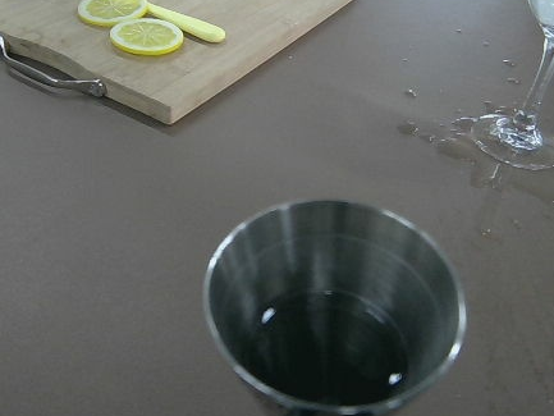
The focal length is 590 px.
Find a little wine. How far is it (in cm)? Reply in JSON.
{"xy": [319, 352], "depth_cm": 19.0}
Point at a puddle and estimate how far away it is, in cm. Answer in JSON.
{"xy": [470, 141], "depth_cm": 45.5}
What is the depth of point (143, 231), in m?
0.341
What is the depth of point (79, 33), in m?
0.484
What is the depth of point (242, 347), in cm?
17.7
